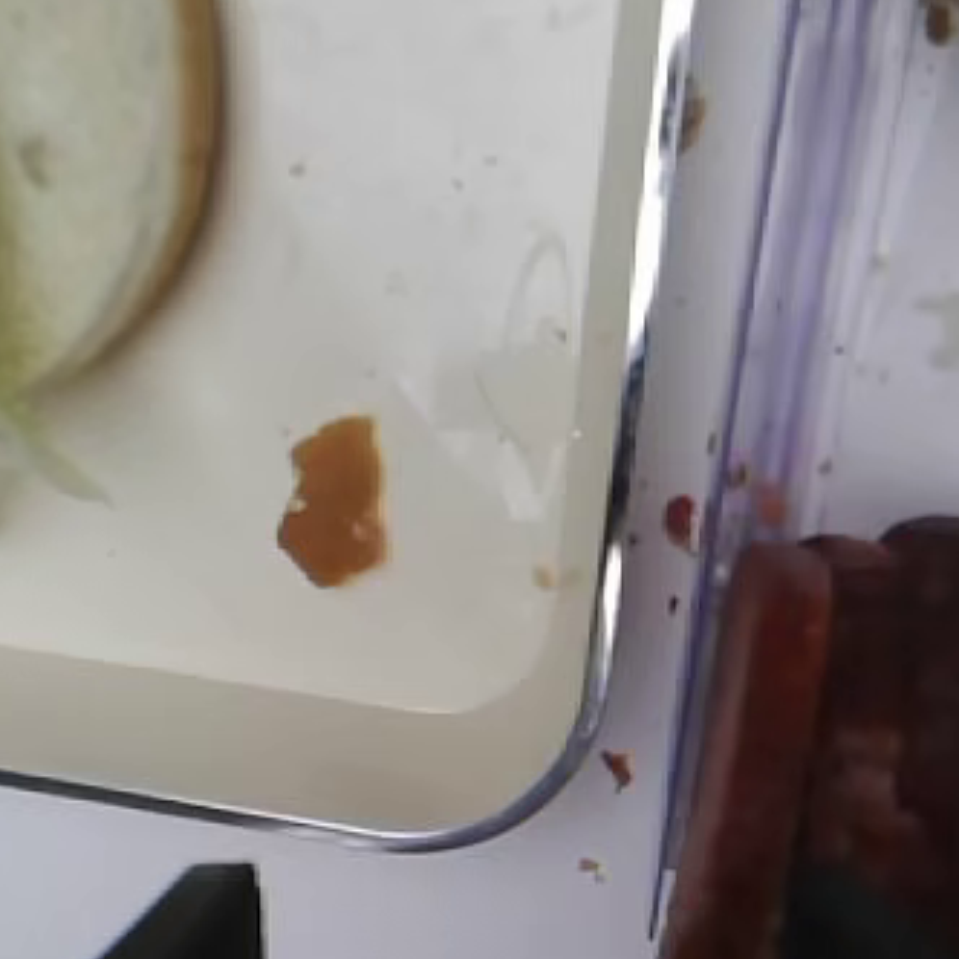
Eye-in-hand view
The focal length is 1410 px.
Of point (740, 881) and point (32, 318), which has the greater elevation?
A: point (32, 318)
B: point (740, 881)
B
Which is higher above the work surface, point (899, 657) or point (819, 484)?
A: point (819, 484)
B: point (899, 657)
B
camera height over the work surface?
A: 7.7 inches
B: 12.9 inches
A
